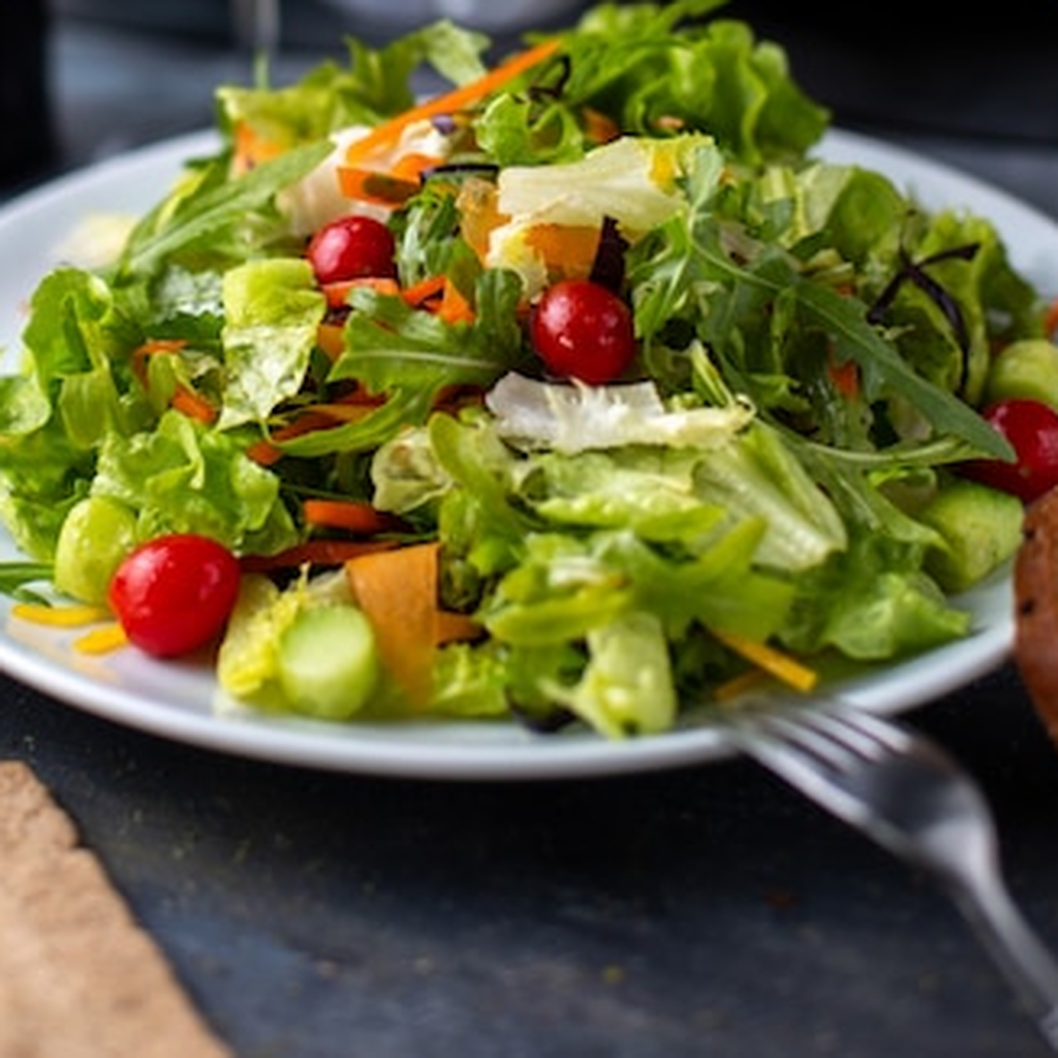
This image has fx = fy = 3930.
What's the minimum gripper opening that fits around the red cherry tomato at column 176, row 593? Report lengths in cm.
Roughly 2.4 cm
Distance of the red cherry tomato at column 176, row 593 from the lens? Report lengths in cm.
Roughly 72.1 cm
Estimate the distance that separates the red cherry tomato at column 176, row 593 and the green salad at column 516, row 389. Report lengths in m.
Roughly 0.074 m
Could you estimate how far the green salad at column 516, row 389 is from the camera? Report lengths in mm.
Roughly 738 mm
